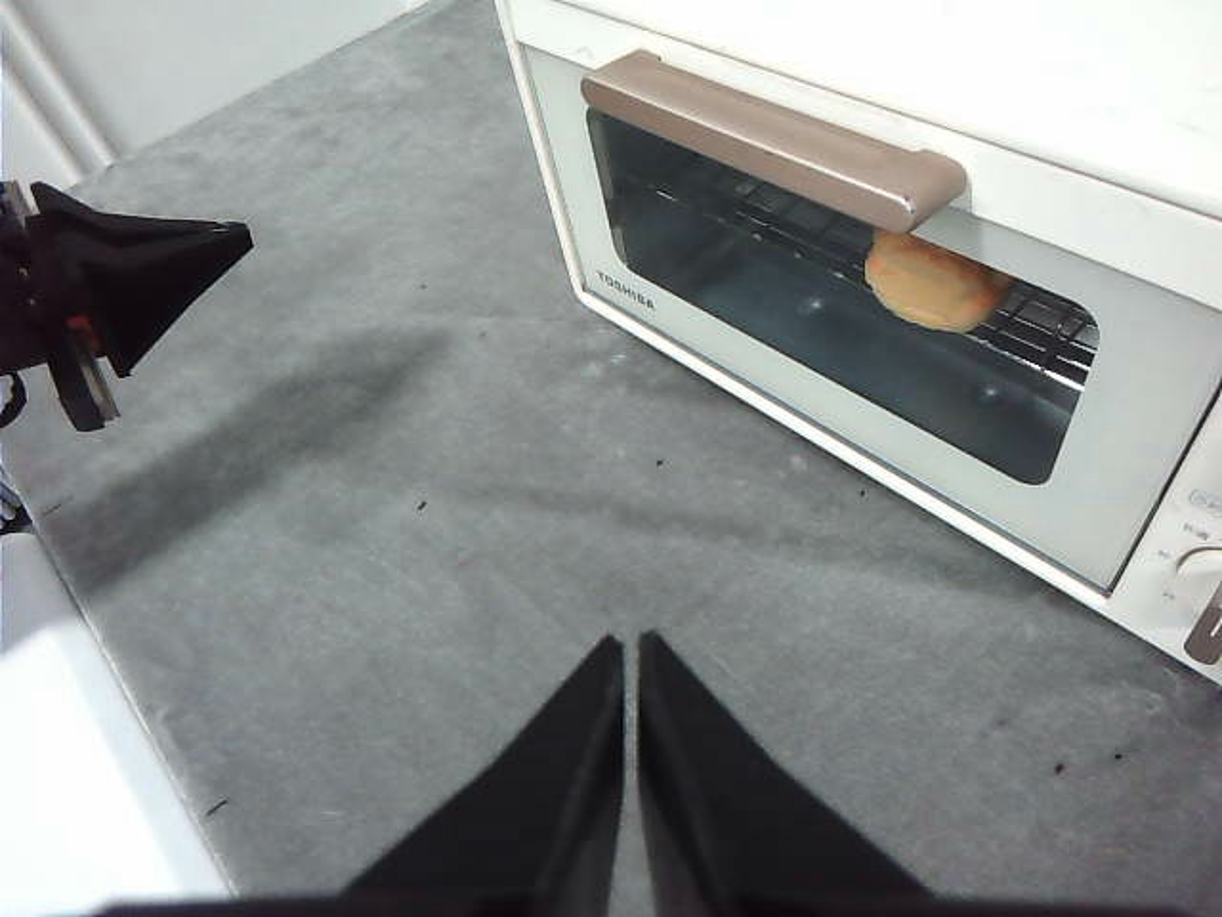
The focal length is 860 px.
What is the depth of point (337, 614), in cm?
40.5
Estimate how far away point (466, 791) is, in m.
0.081
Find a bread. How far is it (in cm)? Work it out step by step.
Location: (936, 287)
Opposite edges: (866, 260), (989, 310)
Span in the image = sqrt((989 - 866)**2 + (310 - 260)**2) = 133 px
Actual span ~ 4.7 cm
Depth = focal length * actual span / span in the image = 860 * 4.7 / 133 = 30.4 cm
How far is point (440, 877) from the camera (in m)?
0.068
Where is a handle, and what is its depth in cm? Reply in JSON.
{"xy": [888, 186], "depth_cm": 23.3}
